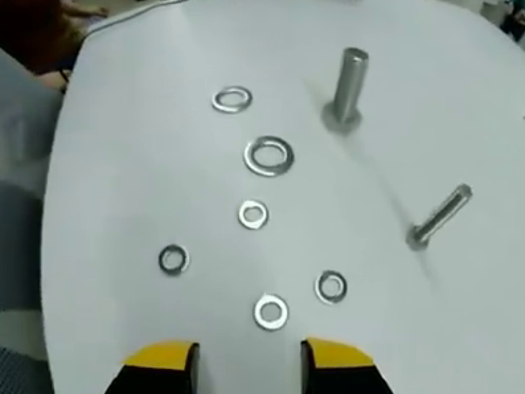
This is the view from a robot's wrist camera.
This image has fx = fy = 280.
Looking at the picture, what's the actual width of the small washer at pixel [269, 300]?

Roughly 1.8 cm.

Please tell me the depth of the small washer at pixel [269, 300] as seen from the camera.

The depth is 14.8 cm.

